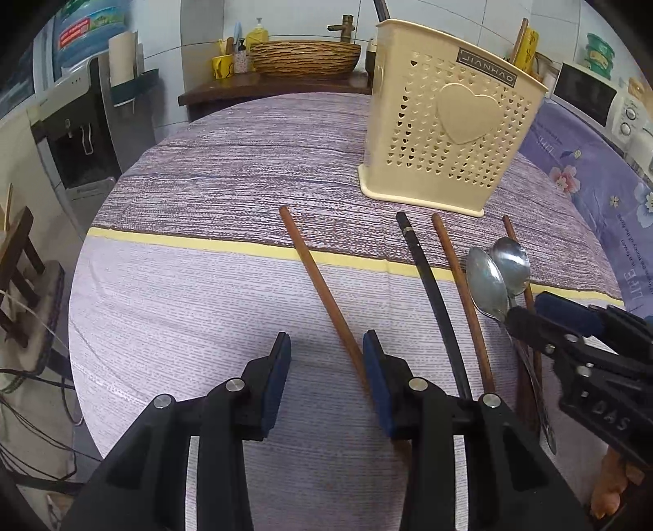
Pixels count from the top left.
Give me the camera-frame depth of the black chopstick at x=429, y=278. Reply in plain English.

It's about 161 mm away.

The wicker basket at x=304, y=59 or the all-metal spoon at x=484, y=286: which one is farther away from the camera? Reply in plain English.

The wicker basket.

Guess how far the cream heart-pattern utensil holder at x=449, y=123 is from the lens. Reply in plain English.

Close to 147 mm.

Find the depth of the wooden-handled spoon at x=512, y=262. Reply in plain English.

The camera is 158 mm from the wooden-handled spoon at x=512, y=262.

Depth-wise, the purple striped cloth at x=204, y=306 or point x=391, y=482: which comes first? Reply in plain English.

Should be point x=391, y=482.

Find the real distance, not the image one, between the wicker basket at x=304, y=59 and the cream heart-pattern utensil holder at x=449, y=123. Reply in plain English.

The distance is about 666 mm.

